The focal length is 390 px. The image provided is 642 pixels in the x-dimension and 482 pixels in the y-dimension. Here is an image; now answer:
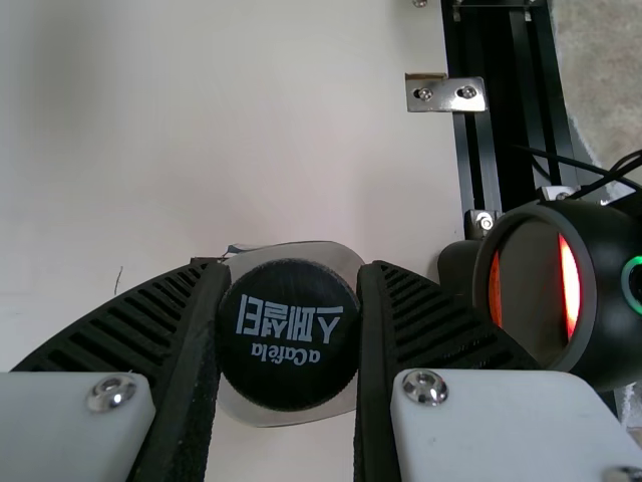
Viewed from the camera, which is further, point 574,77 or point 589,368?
point 574,77

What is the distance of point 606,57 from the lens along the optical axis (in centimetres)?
107.0

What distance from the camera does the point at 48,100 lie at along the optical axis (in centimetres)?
33.9

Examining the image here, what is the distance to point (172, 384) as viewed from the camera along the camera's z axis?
2.98 inches

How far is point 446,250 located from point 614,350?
5.85 inches

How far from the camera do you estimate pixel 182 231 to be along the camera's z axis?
315 mm

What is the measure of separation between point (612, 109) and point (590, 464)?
128.2 cm

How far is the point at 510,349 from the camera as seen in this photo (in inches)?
3.23

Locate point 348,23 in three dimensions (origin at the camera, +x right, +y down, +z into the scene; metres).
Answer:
(0.025, -0.193, 0.356)

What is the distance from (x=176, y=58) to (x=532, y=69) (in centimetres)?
32.1

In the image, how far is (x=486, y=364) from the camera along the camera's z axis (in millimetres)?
80

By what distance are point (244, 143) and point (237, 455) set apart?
0.242 m

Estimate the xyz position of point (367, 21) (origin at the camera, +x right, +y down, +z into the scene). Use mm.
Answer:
(43, -195, 357)

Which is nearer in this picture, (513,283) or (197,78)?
(513,283)

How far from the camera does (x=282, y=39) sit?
1.155 feet

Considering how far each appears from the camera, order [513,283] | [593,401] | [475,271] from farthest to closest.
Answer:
[475,271], [513,283], [593,401]

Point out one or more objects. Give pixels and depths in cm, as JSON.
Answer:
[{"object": "round-capped coffee bottle", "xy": [289, 336], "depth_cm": 10.1}]

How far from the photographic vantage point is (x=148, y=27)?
354mm
